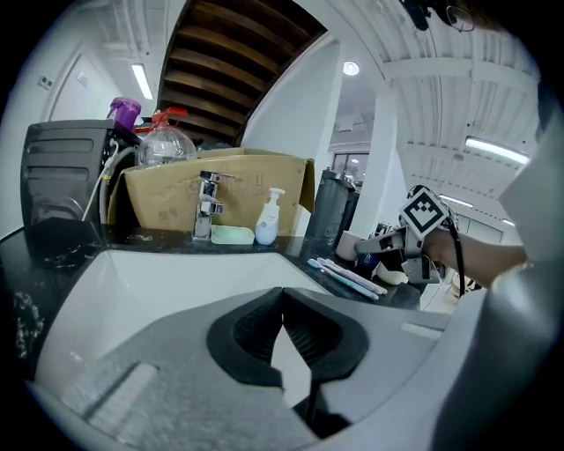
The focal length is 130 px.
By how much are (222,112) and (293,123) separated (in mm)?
1095

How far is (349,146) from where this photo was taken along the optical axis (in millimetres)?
3359

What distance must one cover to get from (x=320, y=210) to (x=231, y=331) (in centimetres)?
111.2

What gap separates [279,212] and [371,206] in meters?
1.23

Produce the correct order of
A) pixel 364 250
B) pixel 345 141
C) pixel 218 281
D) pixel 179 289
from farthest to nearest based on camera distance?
pixel 345 141, pixel 364 250, pixel 218 281, pixel 179 289

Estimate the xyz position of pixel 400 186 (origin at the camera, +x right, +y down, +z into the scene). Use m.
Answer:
(2.682, -0.852, 2.355)

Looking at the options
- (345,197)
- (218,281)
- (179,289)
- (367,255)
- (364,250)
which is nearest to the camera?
(179,289)

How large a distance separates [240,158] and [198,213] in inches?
7.13

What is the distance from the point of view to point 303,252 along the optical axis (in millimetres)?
420

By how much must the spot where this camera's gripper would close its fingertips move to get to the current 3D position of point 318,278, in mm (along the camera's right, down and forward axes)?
(75, 69, 170)

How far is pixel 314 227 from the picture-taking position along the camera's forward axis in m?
1.12

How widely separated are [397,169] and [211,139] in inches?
145.59

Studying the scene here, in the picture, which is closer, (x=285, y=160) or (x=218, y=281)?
(x=218, y=281)

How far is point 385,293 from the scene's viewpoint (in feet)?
0.82

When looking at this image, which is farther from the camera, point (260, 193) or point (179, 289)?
point (260, 193)

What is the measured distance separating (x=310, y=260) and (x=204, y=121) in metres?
2.14

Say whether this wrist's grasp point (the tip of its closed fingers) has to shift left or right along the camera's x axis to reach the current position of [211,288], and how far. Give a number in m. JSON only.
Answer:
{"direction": "left", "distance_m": 0.116}

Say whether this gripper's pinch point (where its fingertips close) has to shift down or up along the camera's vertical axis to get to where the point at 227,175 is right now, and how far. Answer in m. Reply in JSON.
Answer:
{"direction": "up", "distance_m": 0.186}

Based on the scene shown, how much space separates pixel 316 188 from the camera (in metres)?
0.88

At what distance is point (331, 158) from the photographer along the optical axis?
154.61 inches

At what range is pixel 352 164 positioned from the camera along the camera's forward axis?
11.784ft

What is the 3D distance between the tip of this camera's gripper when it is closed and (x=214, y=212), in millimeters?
181

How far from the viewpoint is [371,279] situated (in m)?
0.32

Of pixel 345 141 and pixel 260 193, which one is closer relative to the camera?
pixel 260 193

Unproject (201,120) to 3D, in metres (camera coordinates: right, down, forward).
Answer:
(-1.079, -1.405, 1.368)

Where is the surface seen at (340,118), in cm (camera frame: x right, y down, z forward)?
(173.1, -309.4, 310.8)

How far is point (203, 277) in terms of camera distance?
0.20 m
